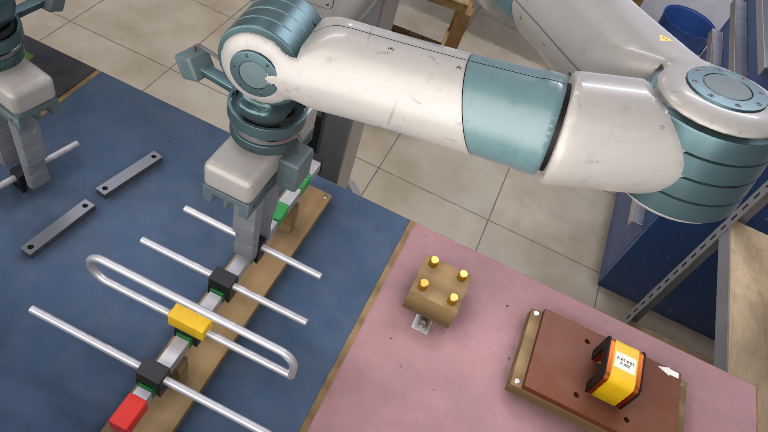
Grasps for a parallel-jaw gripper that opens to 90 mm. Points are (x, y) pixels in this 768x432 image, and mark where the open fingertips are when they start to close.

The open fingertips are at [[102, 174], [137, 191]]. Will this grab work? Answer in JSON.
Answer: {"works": true}

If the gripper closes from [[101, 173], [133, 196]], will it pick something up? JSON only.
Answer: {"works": true}

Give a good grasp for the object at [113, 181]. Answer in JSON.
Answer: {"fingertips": [[120, 168], [141, 184]]}

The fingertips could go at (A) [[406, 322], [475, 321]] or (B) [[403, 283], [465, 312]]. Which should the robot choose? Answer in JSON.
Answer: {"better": "B", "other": "slips"}

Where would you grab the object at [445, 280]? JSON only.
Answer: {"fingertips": [[407, 276], [467, 305]]}

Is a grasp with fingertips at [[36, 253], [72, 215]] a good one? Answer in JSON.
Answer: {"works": false, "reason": "too_narrow"}

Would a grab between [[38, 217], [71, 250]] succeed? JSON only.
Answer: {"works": true}

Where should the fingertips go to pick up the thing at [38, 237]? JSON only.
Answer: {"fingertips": [[47, 222], [72, 238]]}

